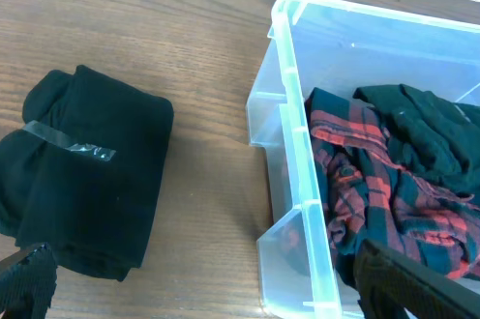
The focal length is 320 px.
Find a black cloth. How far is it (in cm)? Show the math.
Position in the image: (68, 199)
Endpoints: (4, 138), (156, 199)
Size in the image = sqrt((156 - 4)^2 + (199 - 138)^2) = 164 px
Physical size ≈ 13.6 cm
Depth = focal length * physical size / size in the image = 320 * 13.6 / 164 = 26.5 cm
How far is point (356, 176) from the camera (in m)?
0.260
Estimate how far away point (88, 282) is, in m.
0.267
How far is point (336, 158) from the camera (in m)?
0.277
